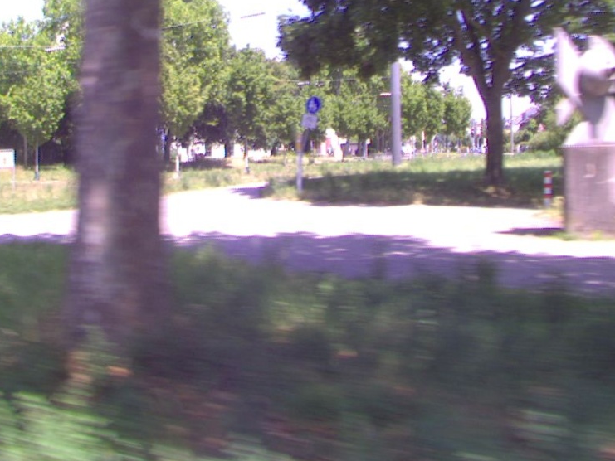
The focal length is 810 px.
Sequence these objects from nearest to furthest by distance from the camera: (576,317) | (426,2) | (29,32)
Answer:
1. (576,317)
2. (426,2)
3. (29,32)

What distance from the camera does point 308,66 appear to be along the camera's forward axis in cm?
2370

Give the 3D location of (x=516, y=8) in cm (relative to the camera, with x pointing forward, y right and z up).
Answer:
(2825, 710, 734)

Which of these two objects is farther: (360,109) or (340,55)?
(360,109)

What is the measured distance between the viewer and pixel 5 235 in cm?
1615

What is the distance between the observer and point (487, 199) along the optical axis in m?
23.1

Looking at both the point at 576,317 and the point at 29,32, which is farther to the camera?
the point at 29,32

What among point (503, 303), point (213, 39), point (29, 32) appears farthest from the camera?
point (213, 39)

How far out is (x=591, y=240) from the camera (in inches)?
520

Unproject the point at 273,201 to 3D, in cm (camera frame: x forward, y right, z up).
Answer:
(2279, -99, 78)

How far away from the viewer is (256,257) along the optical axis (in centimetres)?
1263

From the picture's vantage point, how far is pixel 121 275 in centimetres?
471

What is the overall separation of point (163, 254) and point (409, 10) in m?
16.1

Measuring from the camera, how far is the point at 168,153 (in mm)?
4808

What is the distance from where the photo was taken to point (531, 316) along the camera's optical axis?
705cm

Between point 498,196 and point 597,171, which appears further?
point 498,196

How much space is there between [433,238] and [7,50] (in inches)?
1925

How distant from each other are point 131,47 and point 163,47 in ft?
0.99

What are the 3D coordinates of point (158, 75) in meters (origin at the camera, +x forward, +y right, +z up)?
(4.80, -0.90, 0.90)

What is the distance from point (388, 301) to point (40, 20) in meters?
60.7

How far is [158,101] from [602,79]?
10002 mm

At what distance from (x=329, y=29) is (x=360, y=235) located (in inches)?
331

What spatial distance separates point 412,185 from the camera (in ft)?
85.3
